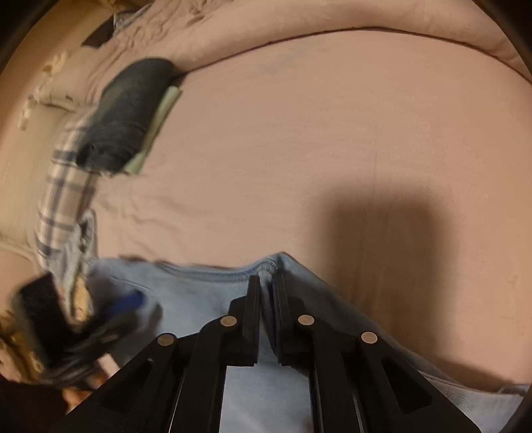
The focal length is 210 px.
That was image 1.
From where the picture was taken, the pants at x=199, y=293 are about 16.3 centimetres away.
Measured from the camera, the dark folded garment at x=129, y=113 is 24.7 centimetres away.
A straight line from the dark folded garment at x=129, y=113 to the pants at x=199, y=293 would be 31.2 centimetres long.
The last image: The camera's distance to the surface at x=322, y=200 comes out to 14.4 centimetres.
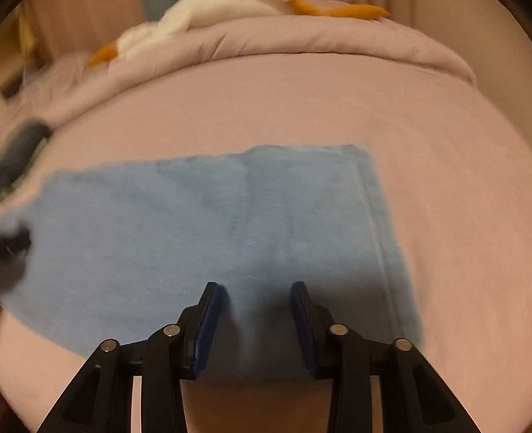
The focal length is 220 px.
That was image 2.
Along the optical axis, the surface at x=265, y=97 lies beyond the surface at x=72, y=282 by 13.9 centimetres.
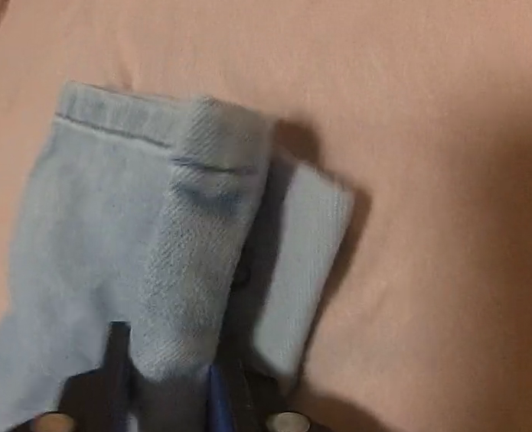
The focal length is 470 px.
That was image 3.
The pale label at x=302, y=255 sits 12.2 centimetres from the camera.
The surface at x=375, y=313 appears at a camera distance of 12.2 centimetres.
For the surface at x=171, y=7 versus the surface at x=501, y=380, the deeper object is the surface at x=171, y=7.
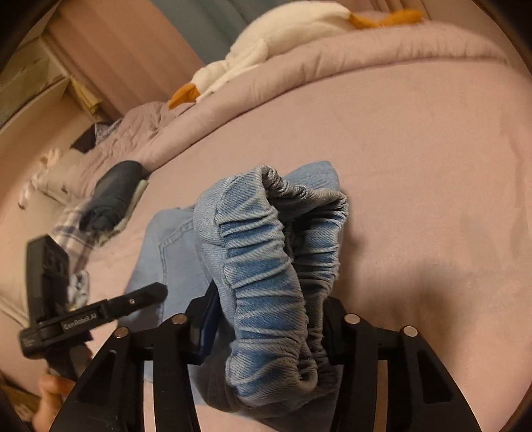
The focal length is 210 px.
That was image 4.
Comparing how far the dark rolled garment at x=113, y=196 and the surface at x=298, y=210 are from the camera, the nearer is the surface at x=298, y=210.
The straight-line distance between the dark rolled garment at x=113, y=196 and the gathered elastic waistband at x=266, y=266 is 54.4 centimetres.
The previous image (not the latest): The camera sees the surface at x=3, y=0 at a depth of 44.0 centimetres.
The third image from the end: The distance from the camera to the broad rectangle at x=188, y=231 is 17.2 centimetres.
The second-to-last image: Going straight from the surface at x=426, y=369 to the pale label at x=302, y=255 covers 4.4 centimetres.
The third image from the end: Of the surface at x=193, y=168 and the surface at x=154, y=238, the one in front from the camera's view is the surface at x=154, y=238.
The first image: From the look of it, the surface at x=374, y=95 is 13.9 centimetres from the camera.
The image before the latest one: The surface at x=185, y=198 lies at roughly 10.4 centimetres from the camera.
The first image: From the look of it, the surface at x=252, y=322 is 8.0 centimetres from the camera.
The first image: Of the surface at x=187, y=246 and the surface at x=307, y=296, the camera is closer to the surface at x=307, y=296.
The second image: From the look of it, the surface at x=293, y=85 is 31.3 centimetres from the camera.
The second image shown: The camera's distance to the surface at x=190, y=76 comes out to 42.2 centimetres.
